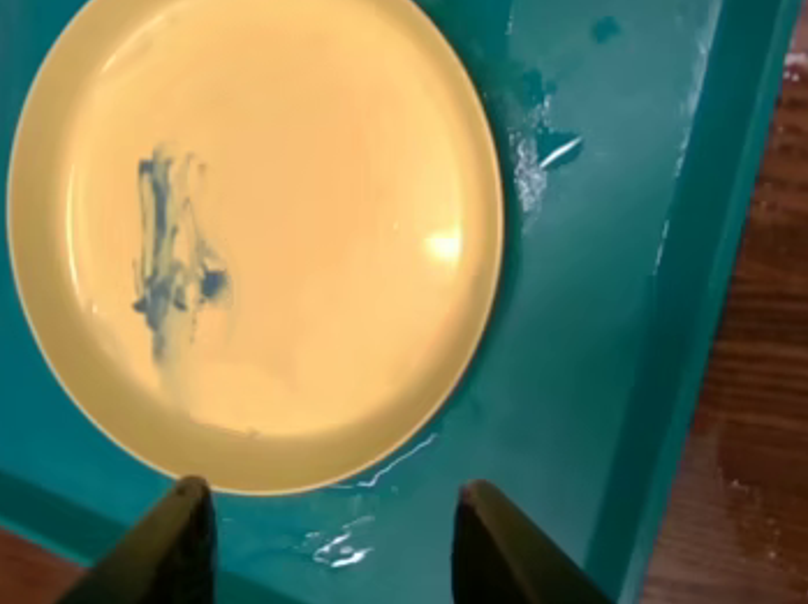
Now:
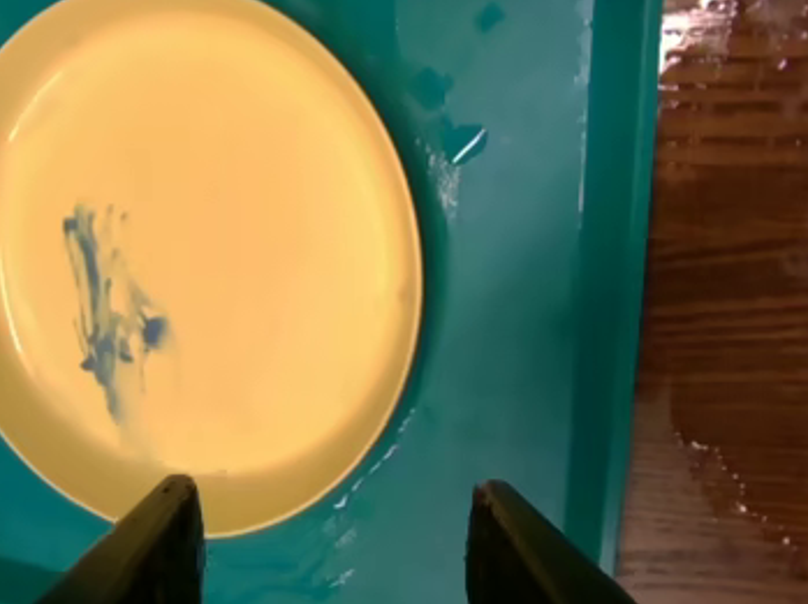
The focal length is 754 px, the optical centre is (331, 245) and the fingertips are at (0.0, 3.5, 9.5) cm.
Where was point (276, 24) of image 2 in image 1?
[392, 1]
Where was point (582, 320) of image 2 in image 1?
[647, 343]
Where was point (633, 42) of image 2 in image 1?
[750, 80]
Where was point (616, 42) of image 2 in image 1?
[733, 77]
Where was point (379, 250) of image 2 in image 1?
[455, 238]
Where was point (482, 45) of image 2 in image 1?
[593, 55]
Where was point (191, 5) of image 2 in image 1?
out of view
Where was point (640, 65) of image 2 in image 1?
[754, 104]
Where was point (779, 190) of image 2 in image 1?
out of view
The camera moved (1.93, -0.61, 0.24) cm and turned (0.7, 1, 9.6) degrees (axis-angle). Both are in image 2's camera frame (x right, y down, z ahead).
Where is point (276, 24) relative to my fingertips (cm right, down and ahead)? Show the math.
Same point in image 1: (392, 1)
Lens distortion: small
Corrected for the turn = (392, 1) rotated by (-0.7, -1, -9.6) degrees = (338, 6)
Shift in x = 338 - 276 = 62 px
Pixels from centre = 338 - 331 = 7 px
Depth = (focal length · move right - pixels from centre · move ahead) / shift = (754 · 1.93 - 7 · 0.24) / 62 = (1455.22 - 1.68) / 62 = 1453.54 / 62 = 23.4 cm
Right of the camera = (x - centre x) · depth / focal length = (276 - 331) · 23.4 / 754 = -1.7 cm
Down from the camera = (y - centre y) · depth / focal length = (24 - 245) · 23.4 / 754 = -6.9 cm
Offset = (right, down, depth) - fingertips = (-1.7, -6.9, 23.4) - (0.0, 3.5, 9.5) = (-1.7, -10.4, 13.9) cm
Would the fingertips close on that exact spot? no
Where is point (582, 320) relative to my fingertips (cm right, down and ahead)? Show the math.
Same point in image 1: (647, 343)
Lens distortion: small
Corrected for the turn = (647, 343) rotated by (-0.7, -1, -9.6) degrees = (645, 299)
Shift in x = 645 - 582 = 63 px
Pixels from centre = 645 - 331 = 314 px
Depth = (focal length · move right - pixels from centre · move ahead) / shift = (754 · 1.93 - 314 · 0.24) / 63 = (1455.22 - 75.36) / 63 = 1379.86 / 63 = 21.9 cm
Right of the camera = (x - centre x) · depth / focal length = (582 - 331) · 21.9 / 754 = 7.3 cm
Down from the camera = (y - centre y) · depth / focal length = (320 - 245) · 21.9 / 754 = 2.2 cm
Offset = (right, down, depth) - fingertips = (7.3, 2.2, 21.9) - (0.0, 3.5, 9.5) = (7.3, -1.3, 12.4) cm
Would the fingertips close on that exact spot? no
